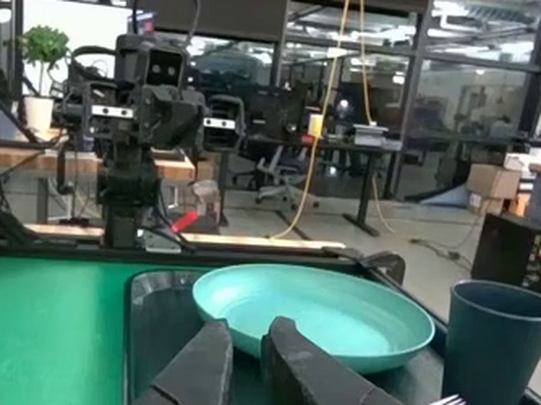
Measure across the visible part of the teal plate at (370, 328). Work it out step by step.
True size: about 24.2 cm
Edges: (195, 299), (433, 335)
Size in the image = sqrt((433 - 195)^2 + (335 - 299)^2) = 241 px
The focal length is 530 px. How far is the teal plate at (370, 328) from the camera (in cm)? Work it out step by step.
Distance = focal length * true size / size in the image = 530 * 24.2 / 241 = 53.2 cm
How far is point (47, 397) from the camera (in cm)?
42.3
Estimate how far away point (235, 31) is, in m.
4.694
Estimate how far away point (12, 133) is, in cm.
204.7
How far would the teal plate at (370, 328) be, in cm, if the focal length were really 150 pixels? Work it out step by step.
Distance = focal length * true size / size in the image = 150 * 24.2 / 241 = 15.1 cm
